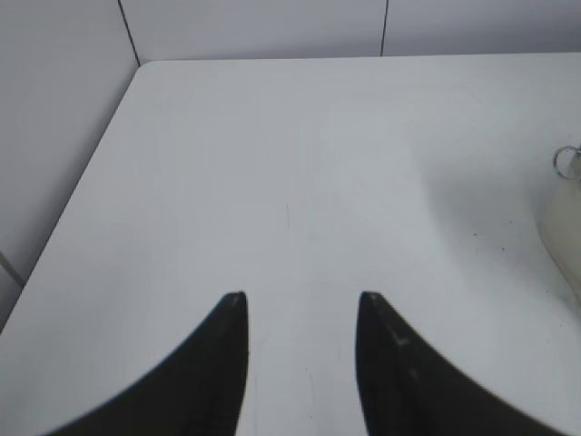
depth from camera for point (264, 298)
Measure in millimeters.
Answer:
about 407 mm
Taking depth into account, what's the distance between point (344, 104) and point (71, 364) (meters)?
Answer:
about 0.440 m
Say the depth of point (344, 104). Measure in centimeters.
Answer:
about 61.1 cm
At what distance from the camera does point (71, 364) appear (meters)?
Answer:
about 0.371 m
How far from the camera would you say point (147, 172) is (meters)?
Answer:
about 0.531 m
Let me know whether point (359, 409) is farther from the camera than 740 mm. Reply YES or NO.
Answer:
NO
